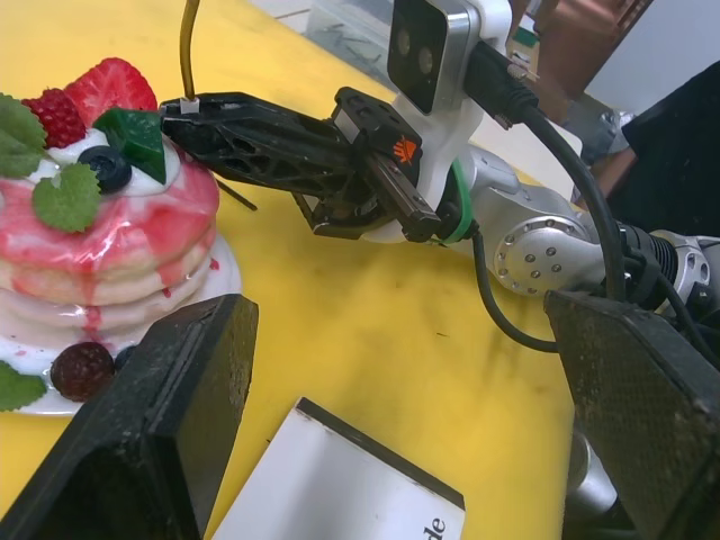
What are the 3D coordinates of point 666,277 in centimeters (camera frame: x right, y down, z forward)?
(17.4, 0.8, 24.9)

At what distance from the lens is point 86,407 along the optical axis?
59 millimetres

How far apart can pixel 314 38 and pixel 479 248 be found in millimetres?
338

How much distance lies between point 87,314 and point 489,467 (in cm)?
18.3

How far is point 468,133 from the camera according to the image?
0.187 meters

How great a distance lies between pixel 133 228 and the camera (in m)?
0.145

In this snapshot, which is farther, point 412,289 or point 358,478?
point 412,289

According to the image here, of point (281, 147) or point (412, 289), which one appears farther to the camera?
point (412, 289)

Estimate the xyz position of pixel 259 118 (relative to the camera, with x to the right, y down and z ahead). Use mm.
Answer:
(-37, -53, 163)

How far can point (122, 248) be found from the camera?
14.3cm

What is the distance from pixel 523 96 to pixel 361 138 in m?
0.063

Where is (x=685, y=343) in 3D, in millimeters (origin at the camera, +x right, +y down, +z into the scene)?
(51, 13, 69)

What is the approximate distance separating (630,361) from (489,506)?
0.512 feet

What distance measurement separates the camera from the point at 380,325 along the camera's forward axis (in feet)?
0.796

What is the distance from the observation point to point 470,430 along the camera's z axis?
0.716 feet

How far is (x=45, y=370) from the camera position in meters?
0.153

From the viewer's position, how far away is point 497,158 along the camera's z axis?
248 millimetres

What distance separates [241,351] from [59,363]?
0.336ft

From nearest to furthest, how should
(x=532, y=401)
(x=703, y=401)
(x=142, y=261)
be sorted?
(x=703, y=401) < (x=142, y=261) < (x=532, y=401)

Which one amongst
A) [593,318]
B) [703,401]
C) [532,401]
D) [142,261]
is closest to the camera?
[703,401]

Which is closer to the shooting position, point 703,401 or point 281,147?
point 703,401

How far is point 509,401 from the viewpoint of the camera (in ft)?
0.780

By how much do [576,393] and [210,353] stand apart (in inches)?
2.77
